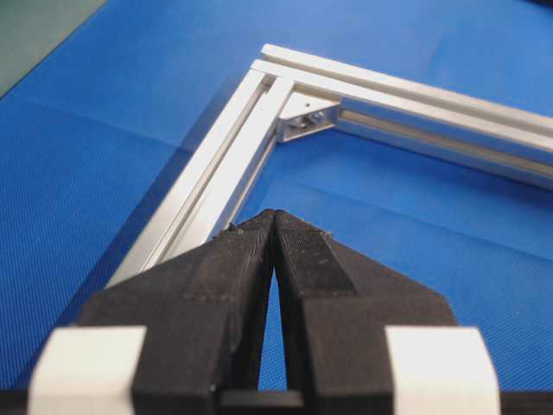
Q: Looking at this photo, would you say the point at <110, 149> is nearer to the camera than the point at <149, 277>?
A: Nope
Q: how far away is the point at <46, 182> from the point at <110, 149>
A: About 0.040 m
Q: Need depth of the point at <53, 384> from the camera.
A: About 0.062 m
